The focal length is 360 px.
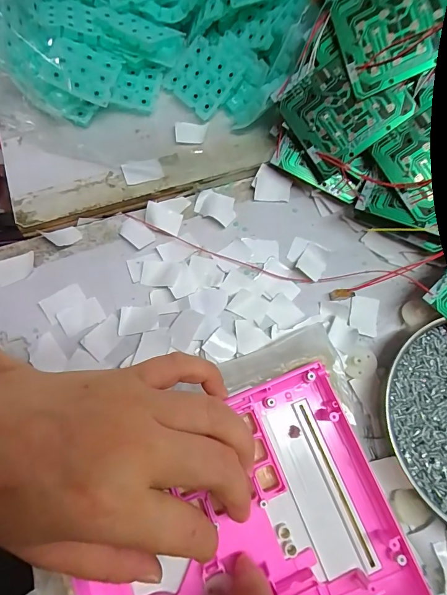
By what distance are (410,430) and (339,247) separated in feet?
0.458

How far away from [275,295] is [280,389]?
79mm

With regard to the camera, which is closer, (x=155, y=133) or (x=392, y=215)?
(x=392, y=215)

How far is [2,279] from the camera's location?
0.881ft

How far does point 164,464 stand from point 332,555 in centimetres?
12.0

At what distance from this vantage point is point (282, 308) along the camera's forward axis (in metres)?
0.267

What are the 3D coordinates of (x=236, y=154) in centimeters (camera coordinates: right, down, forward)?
(1.0, -11.7, 29.3)

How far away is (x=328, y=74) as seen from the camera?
0.252 metres

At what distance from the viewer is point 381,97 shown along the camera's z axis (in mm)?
246

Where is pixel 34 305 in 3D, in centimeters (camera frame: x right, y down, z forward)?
(-13.9, 0.6, 26.2)

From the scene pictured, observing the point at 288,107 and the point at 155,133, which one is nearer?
the point at 288,107

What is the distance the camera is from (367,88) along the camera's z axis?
245 millimetres

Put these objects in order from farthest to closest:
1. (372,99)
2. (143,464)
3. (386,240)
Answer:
(386,240) → (372,99) → (143,464)

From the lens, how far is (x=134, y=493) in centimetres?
14.4

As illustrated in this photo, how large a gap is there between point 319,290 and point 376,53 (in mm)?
164

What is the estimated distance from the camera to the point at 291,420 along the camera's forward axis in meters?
0.216

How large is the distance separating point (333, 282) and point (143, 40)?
0.246 meters

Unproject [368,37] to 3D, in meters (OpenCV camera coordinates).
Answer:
(0.097, -0.175, 0.239)

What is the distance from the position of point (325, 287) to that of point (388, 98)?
13.7cm

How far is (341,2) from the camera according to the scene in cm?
23.8

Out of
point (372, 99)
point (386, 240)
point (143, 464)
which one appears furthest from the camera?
point (386, 240)

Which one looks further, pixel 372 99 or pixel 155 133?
pixel 155 133

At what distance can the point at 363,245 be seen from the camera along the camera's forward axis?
0.285 meters
